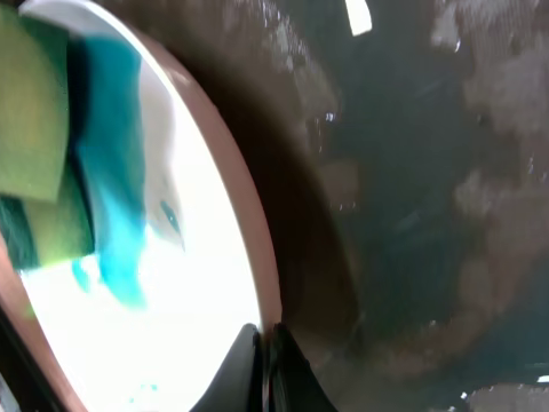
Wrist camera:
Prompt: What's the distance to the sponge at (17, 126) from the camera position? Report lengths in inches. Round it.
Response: About 5 in

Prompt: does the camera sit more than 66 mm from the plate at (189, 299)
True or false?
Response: True

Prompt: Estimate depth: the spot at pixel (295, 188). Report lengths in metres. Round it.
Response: About 0.11 m

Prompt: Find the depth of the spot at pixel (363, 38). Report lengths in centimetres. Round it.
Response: About 8 cm

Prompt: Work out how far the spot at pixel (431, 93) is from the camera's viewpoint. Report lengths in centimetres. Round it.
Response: About 8 cm

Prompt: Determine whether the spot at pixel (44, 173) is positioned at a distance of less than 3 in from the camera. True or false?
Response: False

